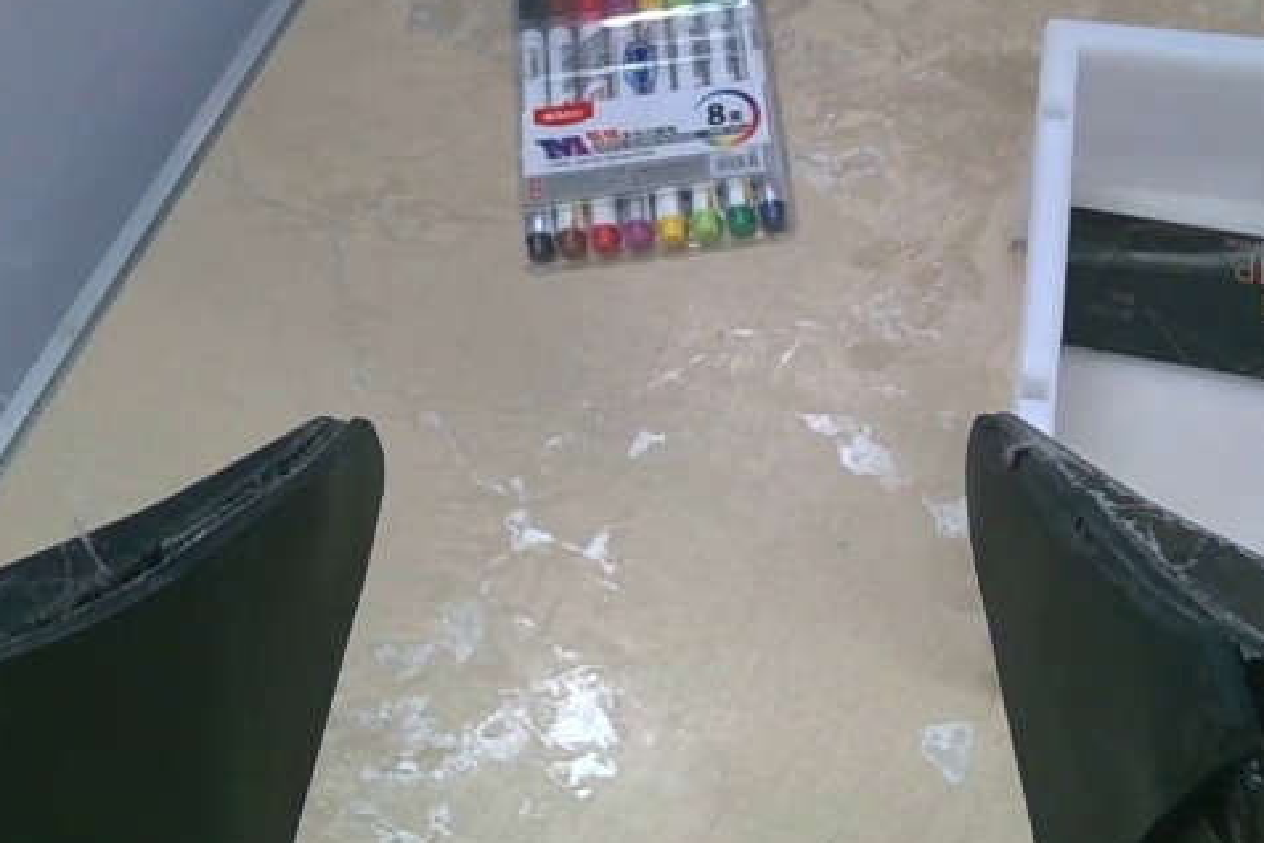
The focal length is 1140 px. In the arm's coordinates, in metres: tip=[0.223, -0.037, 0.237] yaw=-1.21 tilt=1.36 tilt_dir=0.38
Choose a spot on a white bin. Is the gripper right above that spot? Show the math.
White bin: at (1260, 136)
Where the gripper would land: (762, 710)
Offset right in the image ≈ 0.167 m
Offset up in the image ≈ 0.163 m
Image right, in the arm's axes = (cos(yaw), sin(yaw)) = (cos(-1.21), sin(-1.21)) = (0.353, -0.936)
Image up, in the arm's axes = (-sin(yaw), cos(yaw)) = (0.936, 0.353)
Move = offset right × image right + offset up × image up = 0.167 × (0.353, -0.936) + 0.163 × (0.936, 0.353) = (0.212, -0.099) m
Target = tip + move = (0.223, -0.037) + (0.212, -0.099) = (0.435, -0.136) m
Length of the move = √(0.212² + (-0.099)²) = 0.234 m
Lined up (within 0.02 m)? 0.234 ≥ 0.02, so no
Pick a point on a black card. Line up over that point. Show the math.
Black card: at (1191, 295)
Where the gripper would land: (762, 710)
Offset right in the image ≈ 0.148 m
Offset up in the image ≈ 0.127 m
Image right, in the arm's axes = (cos(yaw), sin(yaw)) = (cos(-1.21), sin(-1.21)) = (0.353, -0.936)
Image up, in the arm's axes = (-sin(yaw), cos(yaw)) = (0.936, 0.353)
Move = offset right × image right + offset up × image up = 0.148 × (0.353, -0.936) + 0.127 × (0.936, 0.353) = (0.171, -0.094) m
Target = tip + move = (0.223, -0.037) + (0.171, -0.094) = (0.394, -0.131) m
Length of the move = √(0.171² + (-0.094)²) = 0.195 m
Already lined up (within 0.02 m)? 0.195 ≥ 0.02, so no
